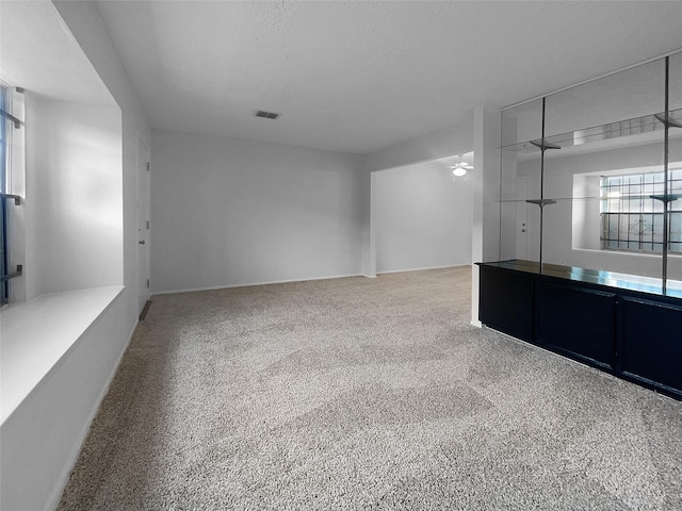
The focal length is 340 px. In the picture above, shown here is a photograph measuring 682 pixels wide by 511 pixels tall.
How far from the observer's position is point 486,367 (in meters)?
2.76

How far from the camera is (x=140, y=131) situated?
3.88 metres

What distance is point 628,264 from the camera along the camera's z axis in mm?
2924

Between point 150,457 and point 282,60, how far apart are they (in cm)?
293

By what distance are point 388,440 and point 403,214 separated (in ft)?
20.1

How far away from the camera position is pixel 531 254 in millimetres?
3711

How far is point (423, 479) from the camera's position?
157cm

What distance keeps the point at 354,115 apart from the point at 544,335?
10.7 feet

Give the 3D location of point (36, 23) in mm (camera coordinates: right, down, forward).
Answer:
(-1435, -1093, 1601)

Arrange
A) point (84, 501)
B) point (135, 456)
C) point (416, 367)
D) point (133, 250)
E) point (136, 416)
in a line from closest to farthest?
1. point (84, 501)
2. point (135, 456)
3. point (136, 416)
4. point (416, 367)
5. point (133, 250)

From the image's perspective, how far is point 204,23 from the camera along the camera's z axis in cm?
233

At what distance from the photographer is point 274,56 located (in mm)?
2797

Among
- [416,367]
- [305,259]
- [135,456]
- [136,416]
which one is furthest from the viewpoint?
[305,259]

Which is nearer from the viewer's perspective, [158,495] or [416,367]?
[158,495]

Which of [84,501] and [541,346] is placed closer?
[84,501]

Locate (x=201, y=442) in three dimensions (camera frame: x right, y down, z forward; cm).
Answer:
(-75, 100, 182)

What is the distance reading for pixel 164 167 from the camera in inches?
205

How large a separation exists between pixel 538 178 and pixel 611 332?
5.41 ft

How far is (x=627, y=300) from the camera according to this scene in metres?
2.55

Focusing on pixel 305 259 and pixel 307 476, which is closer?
pixel 307 476

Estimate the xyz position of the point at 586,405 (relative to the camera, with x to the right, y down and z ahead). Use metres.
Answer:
(1.61, 0.98, 2.22)

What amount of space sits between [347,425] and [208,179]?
4.75 meters

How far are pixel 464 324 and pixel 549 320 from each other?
0.97 meters
